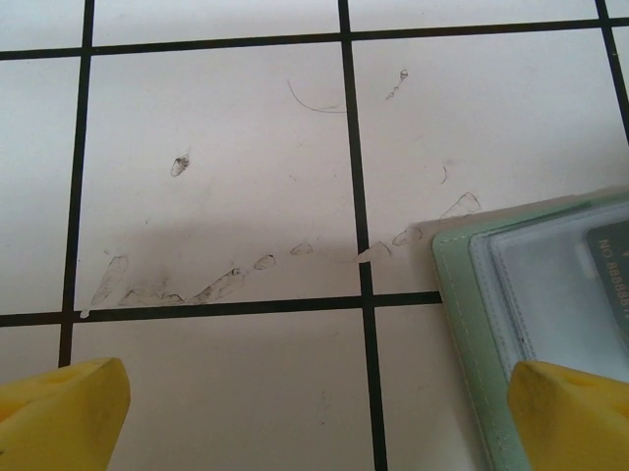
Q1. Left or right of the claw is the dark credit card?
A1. right

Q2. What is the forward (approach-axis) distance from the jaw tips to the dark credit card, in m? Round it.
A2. 0.05 m

